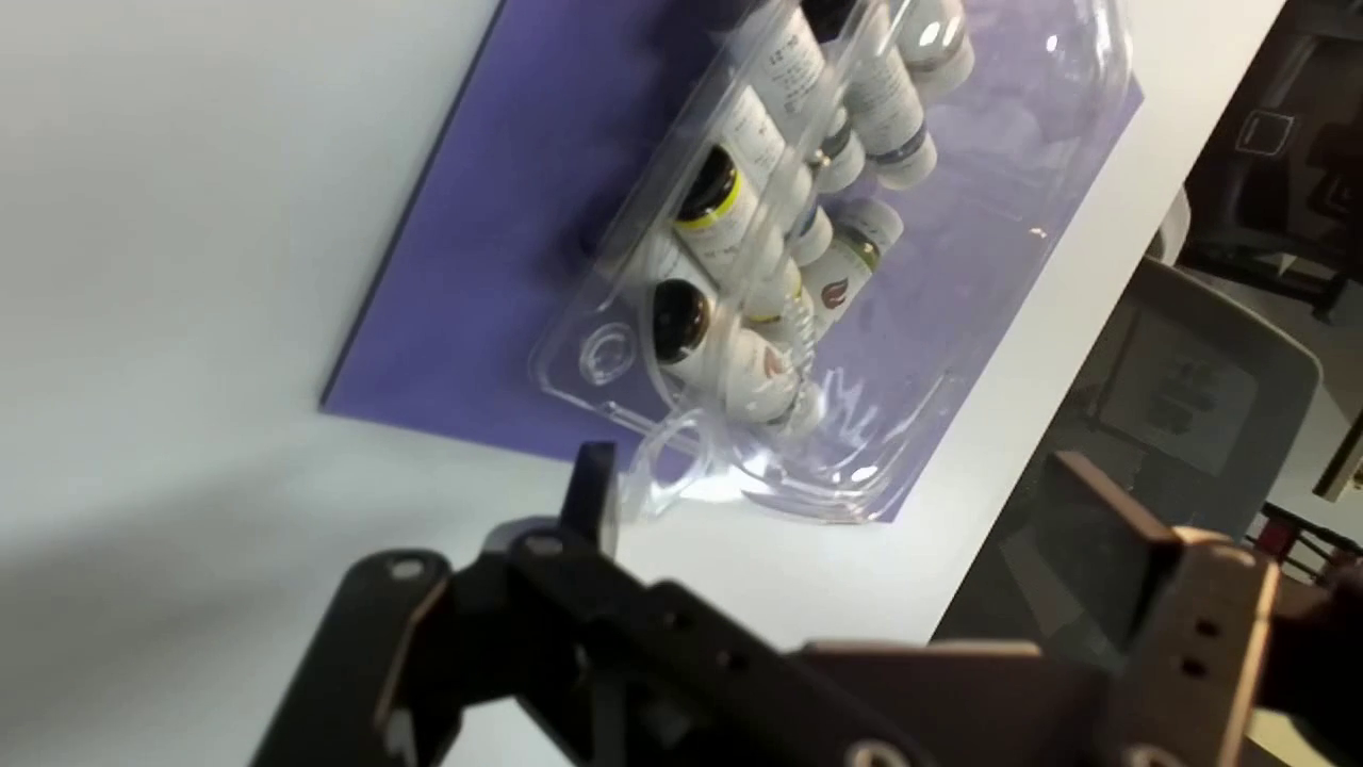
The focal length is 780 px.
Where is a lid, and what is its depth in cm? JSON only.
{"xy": [717, 177], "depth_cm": 20.7}
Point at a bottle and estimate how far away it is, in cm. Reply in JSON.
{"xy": [882, 102], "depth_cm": 24.6}
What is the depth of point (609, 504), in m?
0.13
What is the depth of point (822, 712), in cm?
7.5
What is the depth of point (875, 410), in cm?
37.5
